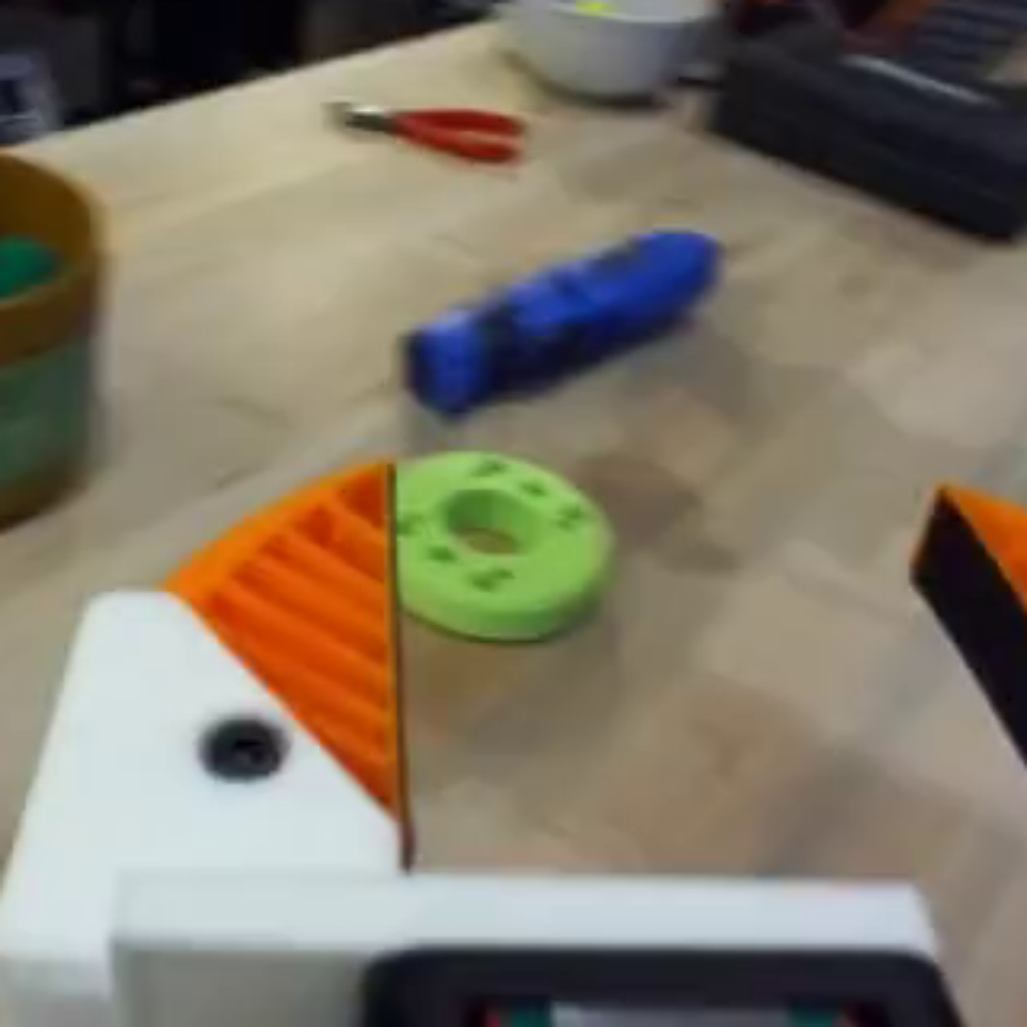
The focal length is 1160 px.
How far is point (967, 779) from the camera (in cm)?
39.0
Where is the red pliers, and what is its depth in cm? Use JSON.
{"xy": [478, 135], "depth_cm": 76.9}
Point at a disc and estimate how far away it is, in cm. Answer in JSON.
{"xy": [507, 542], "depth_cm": 45.0}
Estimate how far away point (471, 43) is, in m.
0.952
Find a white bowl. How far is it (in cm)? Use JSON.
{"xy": [606, 20], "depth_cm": 80.1}
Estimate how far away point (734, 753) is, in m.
0.387
